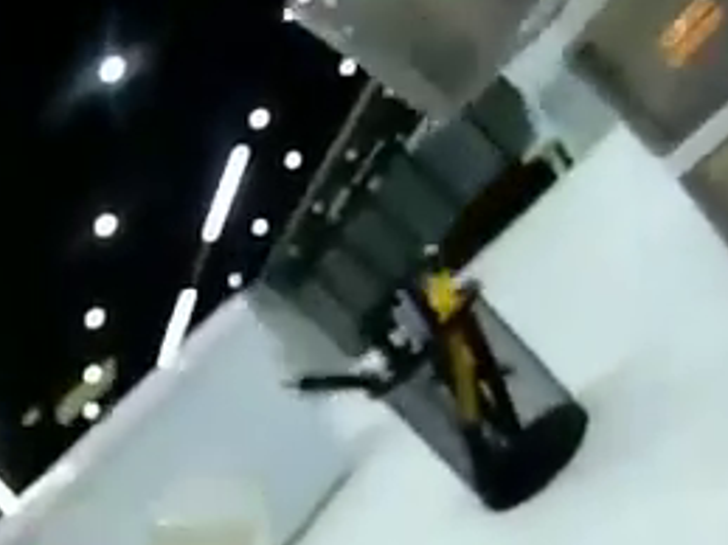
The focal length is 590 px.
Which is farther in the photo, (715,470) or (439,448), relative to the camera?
(439,448)

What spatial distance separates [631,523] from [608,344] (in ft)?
0.576

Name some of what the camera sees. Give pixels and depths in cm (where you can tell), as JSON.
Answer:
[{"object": "white upright board", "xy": [170, 442], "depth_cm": 58.6}, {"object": "black mesh pen holder", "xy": [465, 403]}]

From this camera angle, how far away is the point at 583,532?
22.2cm

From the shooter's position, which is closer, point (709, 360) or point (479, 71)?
point (479, 71)

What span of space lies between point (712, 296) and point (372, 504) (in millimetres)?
355

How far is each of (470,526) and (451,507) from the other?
0.048m

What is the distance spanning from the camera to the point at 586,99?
210.9 centimetres

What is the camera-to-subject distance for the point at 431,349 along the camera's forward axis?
286 millimetres

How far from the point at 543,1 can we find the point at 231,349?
59.4 centimetres

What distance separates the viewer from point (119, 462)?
0.548 meters

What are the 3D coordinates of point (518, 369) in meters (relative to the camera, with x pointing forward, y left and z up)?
(0.301, -0.081, -0.046)

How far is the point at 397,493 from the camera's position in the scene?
47.8cm

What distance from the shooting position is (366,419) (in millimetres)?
917

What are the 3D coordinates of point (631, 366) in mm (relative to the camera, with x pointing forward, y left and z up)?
(309, -152, -44)

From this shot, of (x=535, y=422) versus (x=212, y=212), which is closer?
(x=535, y=422)

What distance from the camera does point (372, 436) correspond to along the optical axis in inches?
30.49

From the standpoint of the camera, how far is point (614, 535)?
20.3 centimetres
